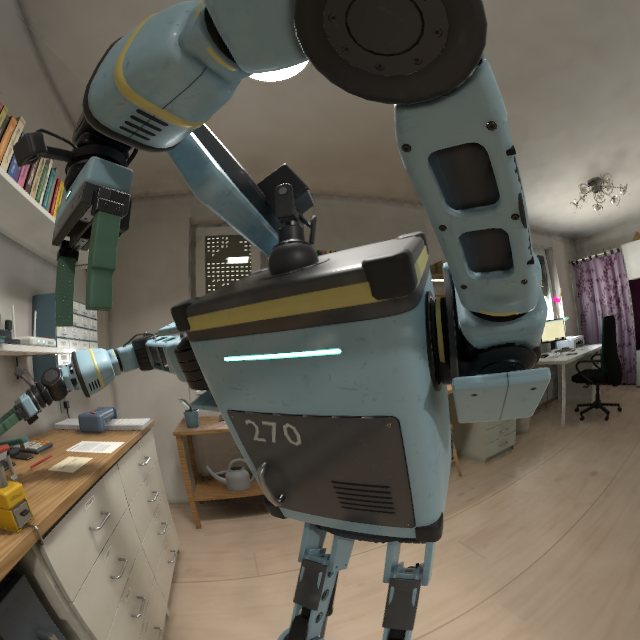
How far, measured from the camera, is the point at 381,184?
8.028ft

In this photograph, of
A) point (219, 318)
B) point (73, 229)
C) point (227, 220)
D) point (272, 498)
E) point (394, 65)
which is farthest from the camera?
point (272, 498)

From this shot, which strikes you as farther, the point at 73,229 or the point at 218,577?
the point at 218,577

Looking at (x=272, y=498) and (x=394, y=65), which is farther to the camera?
(x=272, y=498)

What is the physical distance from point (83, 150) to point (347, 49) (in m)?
0.25

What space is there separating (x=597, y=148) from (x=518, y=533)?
294.7cm

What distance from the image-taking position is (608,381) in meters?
2.19

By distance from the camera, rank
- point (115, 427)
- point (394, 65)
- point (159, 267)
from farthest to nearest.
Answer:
point (159, 267) → point (115, 427) → point (394, 65)

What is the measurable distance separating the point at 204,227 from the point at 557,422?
417.4 centimetres

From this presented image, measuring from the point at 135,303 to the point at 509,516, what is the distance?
9.790ft

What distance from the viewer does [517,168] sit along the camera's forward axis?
13.4 centimetres

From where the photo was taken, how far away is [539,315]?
22.6 centimetres

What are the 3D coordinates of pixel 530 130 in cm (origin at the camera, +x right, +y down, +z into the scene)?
(153.0, -137.7, 149.7)

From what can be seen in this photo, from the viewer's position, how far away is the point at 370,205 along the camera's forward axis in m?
2.71

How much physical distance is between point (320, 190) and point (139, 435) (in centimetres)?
231.5

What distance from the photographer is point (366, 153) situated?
1965 mm

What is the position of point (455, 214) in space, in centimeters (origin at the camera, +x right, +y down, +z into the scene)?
(9.1, -7.1, 17.9)

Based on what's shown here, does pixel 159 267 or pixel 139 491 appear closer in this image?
pixel 139 491

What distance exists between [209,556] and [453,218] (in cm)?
194.1

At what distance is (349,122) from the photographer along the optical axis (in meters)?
1.61

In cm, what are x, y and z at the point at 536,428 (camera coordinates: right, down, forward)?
(238.4, 119.5, 256.3)

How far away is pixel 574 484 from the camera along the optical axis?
4.364 ft

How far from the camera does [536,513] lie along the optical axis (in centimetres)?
122.1
